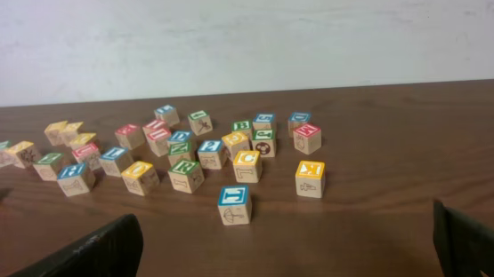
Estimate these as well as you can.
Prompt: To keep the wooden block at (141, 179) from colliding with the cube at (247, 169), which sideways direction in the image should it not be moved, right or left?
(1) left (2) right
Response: (2) right

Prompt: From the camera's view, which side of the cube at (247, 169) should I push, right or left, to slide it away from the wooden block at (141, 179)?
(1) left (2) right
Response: (1) left

